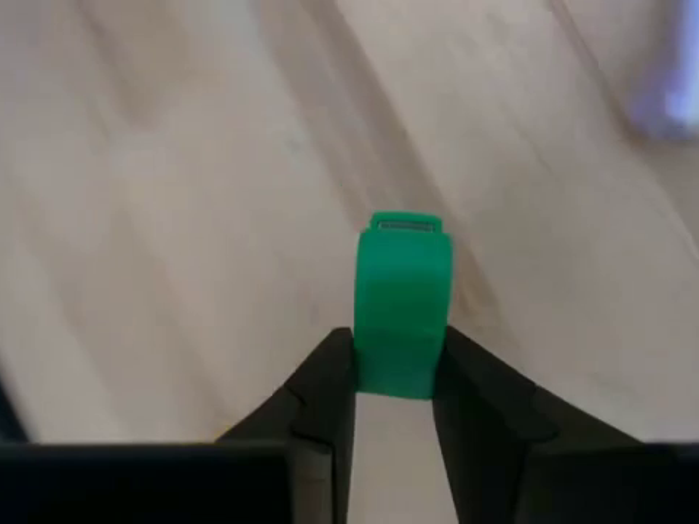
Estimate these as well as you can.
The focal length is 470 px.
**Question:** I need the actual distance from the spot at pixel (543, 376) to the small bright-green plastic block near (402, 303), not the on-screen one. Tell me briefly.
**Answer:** Somewhere around 58 mm.

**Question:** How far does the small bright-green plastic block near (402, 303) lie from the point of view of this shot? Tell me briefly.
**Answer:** 90 mm, roughly.

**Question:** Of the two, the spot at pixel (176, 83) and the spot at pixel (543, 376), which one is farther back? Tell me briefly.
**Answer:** The farther one is the spot at pixel (176, 83).

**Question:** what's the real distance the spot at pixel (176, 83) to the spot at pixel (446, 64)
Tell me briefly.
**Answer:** About 83 mm.

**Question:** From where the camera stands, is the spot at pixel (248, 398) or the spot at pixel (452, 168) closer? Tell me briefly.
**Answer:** It's the spot at pixel (452, 168).

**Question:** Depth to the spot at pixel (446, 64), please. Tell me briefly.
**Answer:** 123 mm or so.

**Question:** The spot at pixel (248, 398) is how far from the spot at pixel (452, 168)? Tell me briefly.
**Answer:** I'd say 95 mm.

